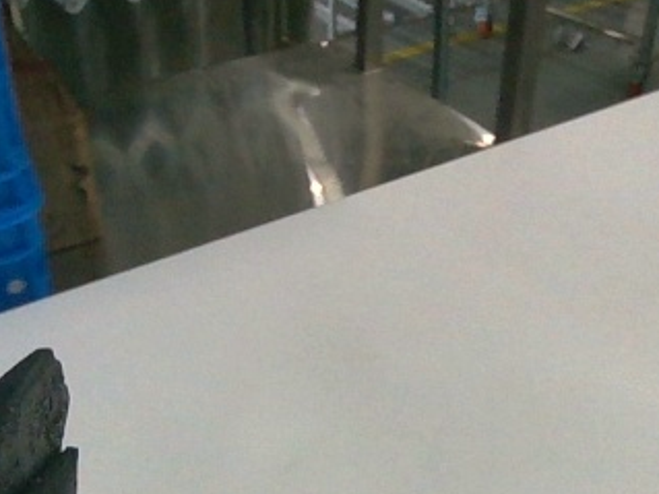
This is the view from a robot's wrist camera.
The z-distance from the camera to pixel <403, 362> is 0.504 m.
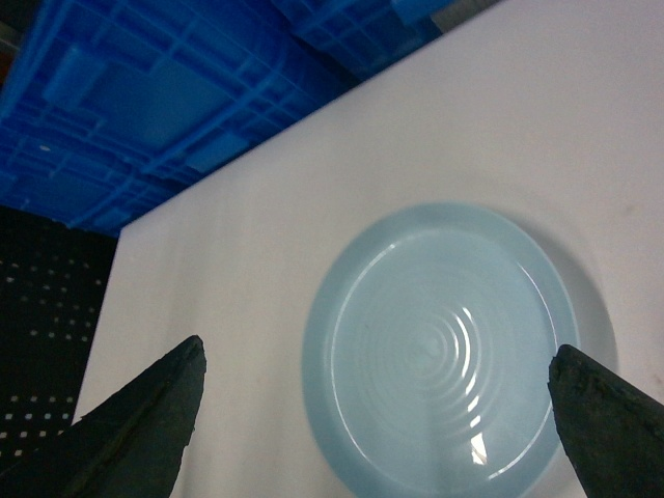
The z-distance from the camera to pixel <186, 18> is 0.341 m.
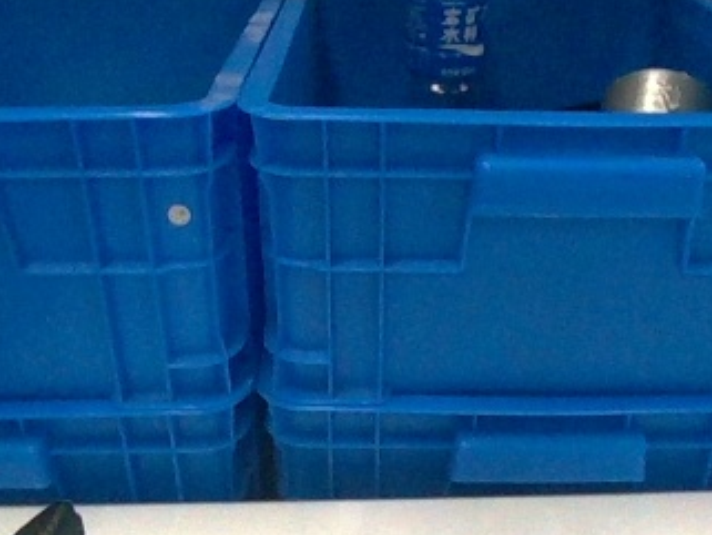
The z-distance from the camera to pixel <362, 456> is 0.492 m.
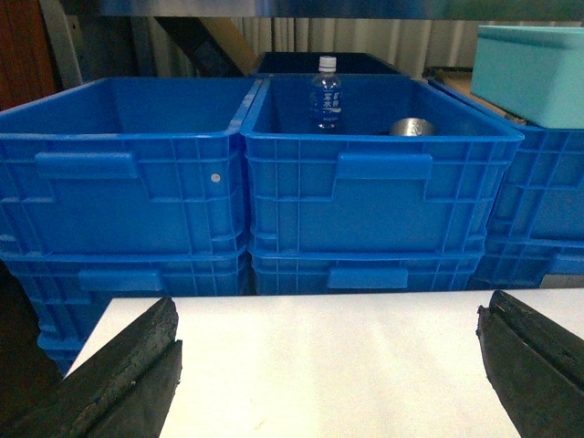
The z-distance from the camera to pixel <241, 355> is 0.407 m.
